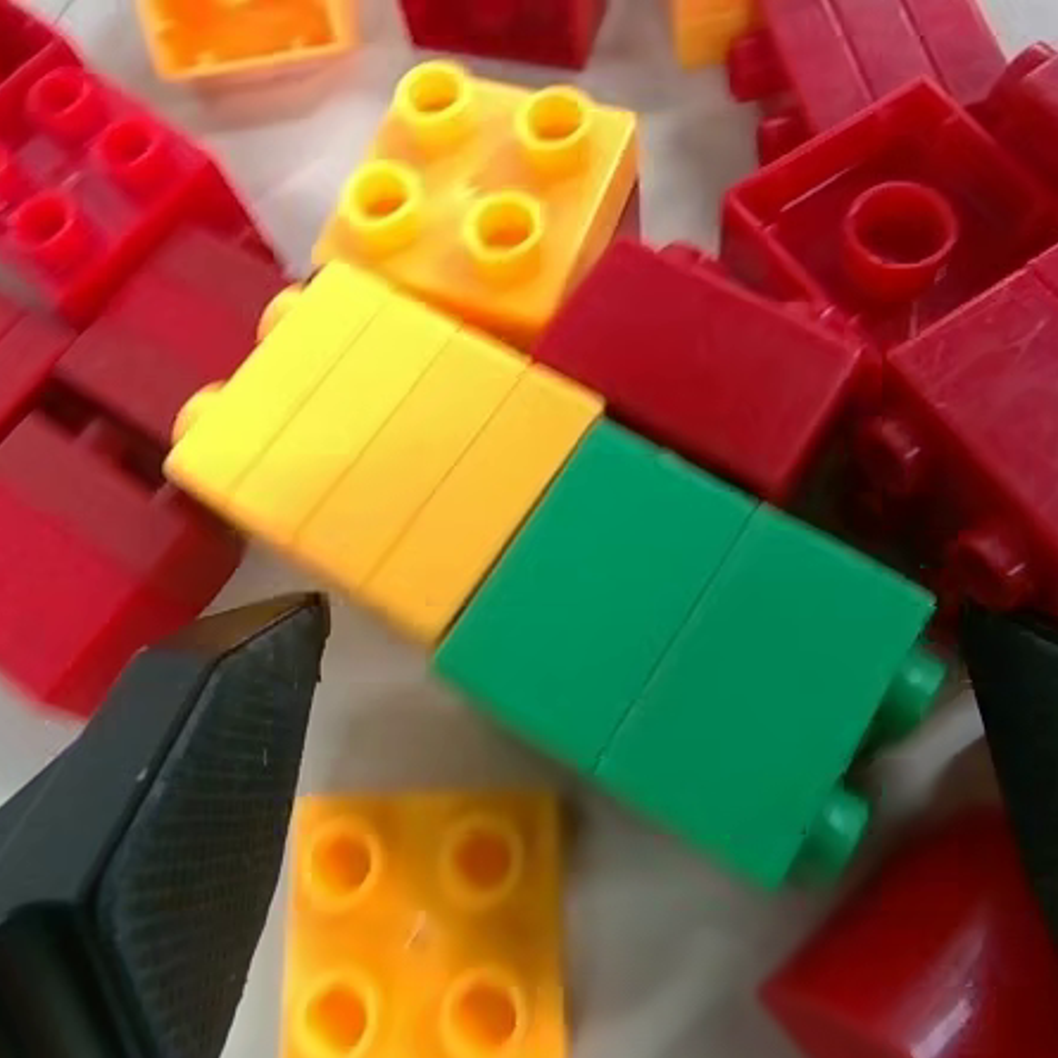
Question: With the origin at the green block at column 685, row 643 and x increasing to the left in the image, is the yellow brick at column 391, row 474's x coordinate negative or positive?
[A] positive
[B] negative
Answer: A

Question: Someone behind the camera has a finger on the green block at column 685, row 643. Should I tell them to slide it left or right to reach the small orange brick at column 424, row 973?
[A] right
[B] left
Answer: B

